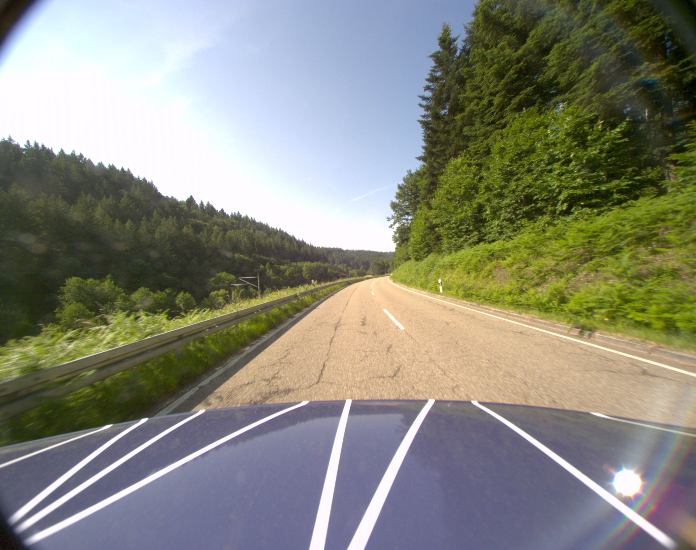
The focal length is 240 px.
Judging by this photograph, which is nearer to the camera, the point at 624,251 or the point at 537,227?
the point at 624,251

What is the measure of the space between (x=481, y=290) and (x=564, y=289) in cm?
508

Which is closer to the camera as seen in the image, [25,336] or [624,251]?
[624,251]

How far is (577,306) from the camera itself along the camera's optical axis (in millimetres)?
6471

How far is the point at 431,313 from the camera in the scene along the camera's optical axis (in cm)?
1093

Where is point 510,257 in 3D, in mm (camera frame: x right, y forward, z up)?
(7991, 12151, 999)

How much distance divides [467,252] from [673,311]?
13.6 meters

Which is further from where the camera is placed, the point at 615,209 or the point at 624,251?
the point at 615,209

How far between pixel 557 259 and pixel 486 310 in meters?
3.09

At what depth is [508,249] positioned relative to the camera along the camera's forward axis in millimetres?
12533

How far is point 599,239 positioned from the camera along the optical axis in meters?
7.17

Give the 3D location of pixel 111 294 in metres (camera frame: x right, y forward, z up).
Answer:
(-70.83, 72.62, -5.07)

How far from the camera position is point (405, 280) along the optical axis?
33092mm

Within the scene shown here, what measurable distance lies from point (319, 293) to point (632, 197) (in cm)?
1620

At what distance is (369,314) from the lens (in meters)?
10.9

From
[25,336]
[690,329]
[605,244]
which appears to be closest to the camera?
[690,329]

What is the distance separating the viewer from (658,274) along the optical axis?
18.6 ft

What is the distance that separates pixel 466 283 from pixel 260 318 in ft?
39.6

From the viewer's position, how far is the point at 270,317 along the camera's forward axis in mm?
8415

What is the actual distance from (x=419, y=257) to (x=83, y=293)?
9379cm

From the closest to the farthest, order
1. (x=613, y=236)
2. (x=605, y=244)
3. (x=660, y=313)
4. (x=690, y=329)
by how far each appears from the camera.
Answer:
1. (x=690, y=329)
2. (x=660, y=313)
3. (x=613, y=236)
4. (x=605, y=244)

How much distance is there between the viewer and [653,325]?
4.57 metres

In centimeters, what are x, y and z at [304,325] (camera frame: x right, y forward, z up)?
(-155, 840, -163)
